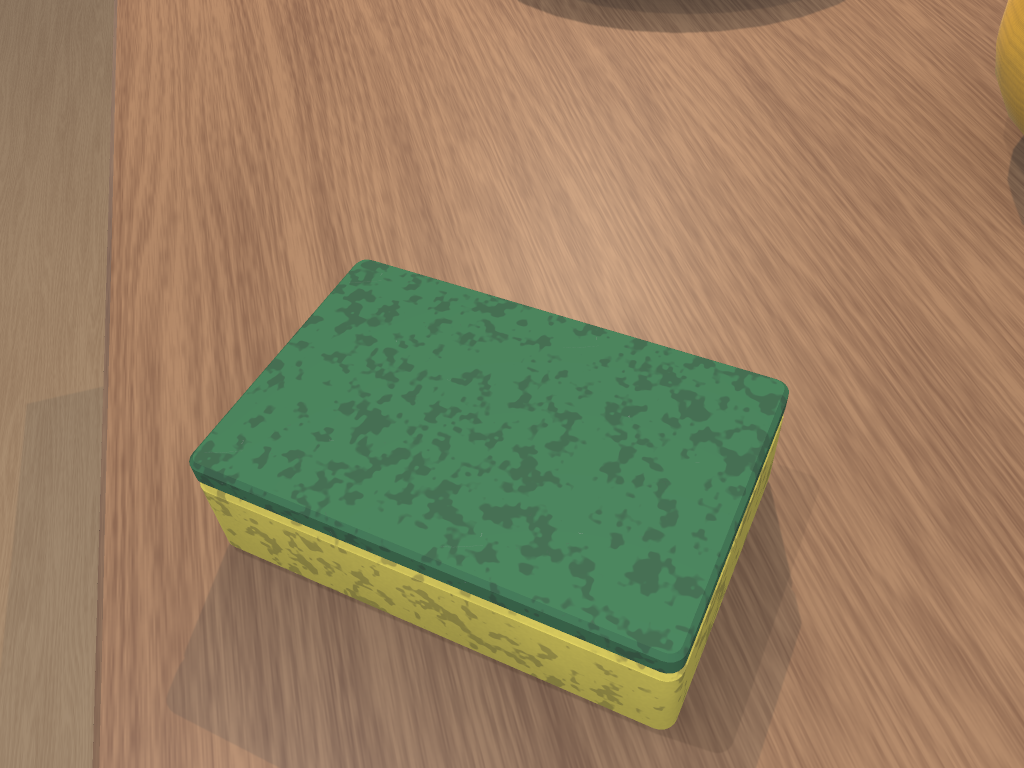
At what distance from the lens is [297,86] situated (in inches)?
12.84

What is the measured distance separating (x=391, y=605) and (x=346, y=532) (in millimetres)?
23

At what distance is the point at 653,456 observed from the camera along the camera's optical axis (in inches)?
7.00

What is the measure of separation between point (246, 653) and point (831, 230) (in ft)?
0.60

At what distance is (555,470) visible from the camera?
0.580ft

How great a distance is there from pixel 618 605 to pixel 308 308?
0.429 feet

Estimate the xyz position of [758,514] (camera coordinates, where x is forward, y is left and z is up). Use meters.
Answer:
(0.203, -0.052, -0.027)

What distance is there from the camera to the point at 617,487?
0.17 meters

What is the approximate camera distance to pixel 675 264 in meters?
0.26

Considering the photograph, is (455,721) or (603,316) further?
(603,316)

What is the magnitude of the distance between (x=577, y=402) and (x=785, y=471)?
5.4cm

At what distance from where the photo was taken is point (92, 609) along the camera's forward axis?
1034mm

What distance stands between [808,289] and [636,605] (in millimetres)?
121

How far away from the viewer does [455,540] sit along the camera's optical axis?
168 millimetres

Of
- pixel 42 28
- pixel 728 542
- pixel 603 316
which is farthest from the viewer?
pixel 42 28

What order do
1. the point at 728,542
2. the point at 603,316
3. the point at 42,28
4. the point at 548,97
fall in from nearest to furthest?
the point at 728,542, the point at 603,316, the point at 548,97, the point at 42,28

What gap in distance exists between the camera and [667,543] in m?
0.17

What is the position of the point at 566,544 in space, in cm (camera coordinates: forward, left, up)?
(16.6, -0.9, -2.8)

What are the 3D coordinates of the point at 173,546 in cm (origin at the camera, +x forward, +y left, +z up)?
(20.6, 7.2, -3.5)

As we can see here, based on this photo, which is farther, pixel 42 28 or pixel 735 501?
pixel 42 28

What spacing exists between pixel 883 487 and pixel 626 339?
64 mm

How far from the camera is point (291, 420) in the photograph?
0.19 meters
